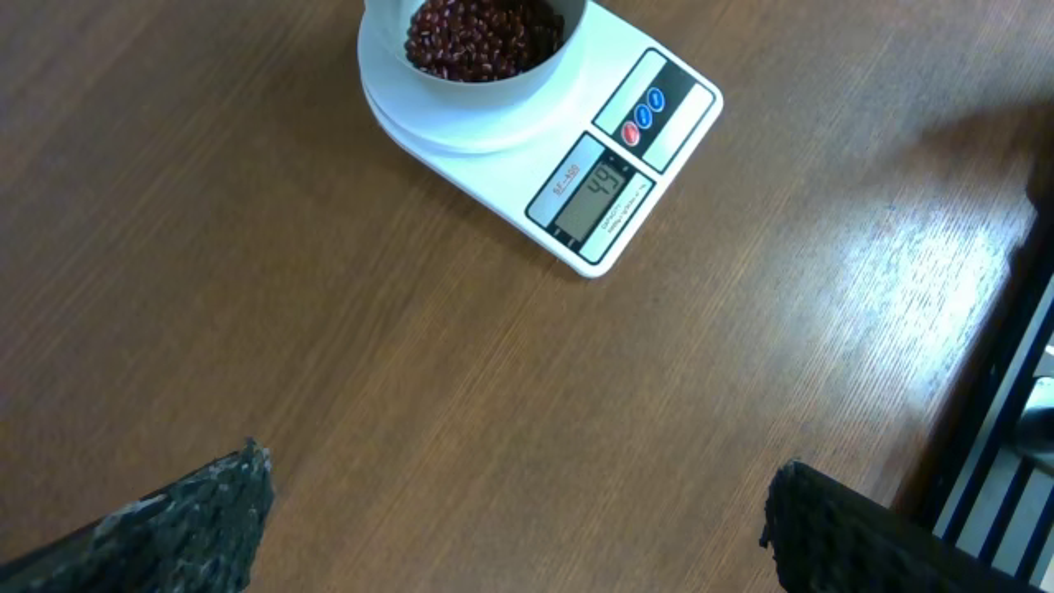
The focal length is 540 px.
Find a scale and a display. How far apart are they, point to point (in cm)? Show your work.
Scale: pixel (568, 158), depth ≈ 33.0 cm
Display: pixel (598, 191), depth ≈ 33.0 cm
Gap in the image plane ≈ 2.7 cm
Depth gap = 33.0 - 33.0 = 0.0 cm
Straight-line distance = √(gap in the image plane² + depth gap²) = √(2.7² + 0.0²) = 2.7 cm
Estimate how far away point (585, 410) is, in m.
0.323
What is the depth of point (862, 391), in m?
0.325
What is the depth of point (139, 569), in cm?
6.4
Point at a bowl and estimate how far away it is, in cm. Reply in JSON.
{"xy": [517, 84], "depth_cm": 28.6}
